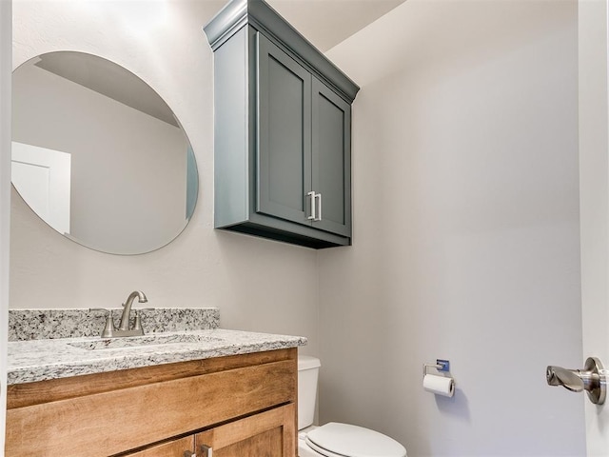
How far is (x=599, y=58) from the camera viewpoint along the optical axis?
0.60m

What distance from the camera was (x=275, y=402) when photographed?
1.30 metres

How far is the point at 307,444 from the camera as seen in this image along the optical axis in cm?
178

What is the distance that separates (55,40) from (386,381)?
203 centimetres

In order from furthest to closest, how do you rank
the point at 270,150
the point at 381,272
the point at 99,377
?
the point at 381,272
the point at 270,150
the point at 99,377

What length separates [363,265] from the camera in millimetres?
2264

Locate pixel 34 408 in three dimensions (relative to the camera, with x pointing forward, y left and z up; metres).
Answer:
(0.81, 0.53, -0.35)

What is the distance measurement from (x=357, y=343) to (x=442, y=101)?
1321 mm

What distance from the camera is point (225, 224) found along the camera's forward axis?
6.00 ft

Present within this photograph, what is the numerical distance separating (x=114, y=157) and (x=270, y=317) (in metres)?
1.08

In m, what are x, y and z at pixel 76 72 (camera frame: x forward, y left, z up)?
(1.49, 0.82, 0.56)

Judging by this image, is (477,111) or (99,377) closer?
(99,377)

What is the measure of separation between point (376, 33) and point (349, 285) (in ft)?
4.69

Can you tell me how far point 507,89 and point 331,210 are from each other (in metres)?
0.98

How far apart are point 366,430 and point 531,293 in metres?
0.94

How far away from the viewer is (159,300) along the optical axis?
1.66 metres

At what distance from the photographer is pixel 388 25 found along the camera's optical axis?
7.54 ft

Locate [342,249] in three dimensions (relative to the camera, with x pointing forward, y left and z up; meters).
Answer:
(2.37, -0.22, -0.12)

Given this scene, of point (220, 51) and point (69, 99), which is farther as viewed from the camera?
point (220, 51)

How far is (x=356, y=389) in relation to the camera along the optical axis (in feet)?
7.32

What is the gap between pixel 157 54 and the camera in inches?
68.4

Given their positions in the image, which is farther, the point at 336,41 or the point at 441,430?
the point at 336,41

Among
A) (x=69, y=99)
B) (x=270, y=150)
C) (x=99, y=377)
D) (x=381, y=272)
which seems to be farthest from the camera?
(x=381, y=272)
